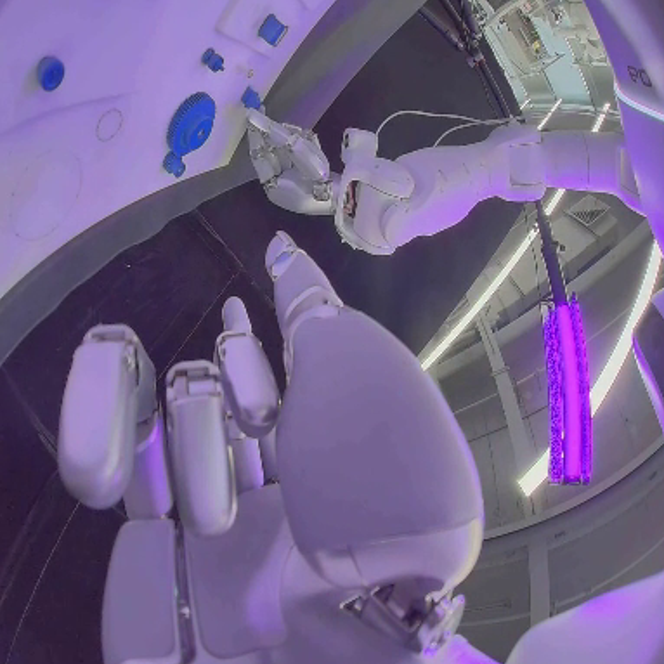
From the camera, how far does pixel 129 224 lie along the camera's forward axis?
8.26 inches

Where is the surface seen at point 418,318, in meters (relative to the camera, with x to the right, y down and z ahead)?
(0.502, -0.066, 1.314)

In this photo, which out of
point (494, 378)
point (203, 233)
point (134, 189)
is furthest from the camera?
point (494, 378)

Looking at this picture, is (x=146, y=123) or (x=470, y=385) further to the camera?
(x=470, y=385)

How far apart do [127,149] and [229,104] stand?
0.150m

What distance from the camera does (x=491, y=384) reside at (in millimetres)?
2432

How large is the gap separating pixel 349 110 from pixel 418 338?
3.477ft

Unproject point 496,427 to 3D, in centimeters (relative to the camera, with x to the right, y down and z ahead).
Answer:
(198.6, 87.5, 234.4)

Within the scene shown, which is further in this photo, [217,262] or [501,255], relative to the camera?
[501,255]

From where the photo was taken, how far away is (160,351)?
67.4 centimetres

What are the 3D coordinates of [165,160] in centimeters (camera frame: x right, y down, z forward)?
(-18.0, -15.8, 19.2)

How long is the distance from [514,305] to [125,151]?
11.924 ft

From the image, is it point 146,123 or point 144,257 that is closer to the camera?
point 146,123

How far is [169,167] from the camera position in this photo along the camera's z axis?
19.7 cm

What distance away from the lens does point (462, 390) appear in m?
2.696

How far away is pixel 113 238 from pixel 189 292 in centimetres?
68.0

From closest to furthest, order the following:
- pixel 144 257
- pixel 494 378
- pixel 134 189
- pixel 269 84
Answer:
pixel 134 189, pixel 269 84, pixel 144 257, pixel 494 378

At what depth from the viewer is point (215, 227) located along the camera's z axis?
0.923m

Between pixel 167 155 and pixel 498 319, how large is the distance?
3.550 metres

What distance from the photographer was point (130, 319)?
0.614 meters

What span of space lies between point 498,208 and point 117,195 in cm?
159.8

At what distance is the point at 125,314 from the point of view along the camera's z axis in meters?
0.602

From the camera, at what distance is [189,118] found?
0.551 ft
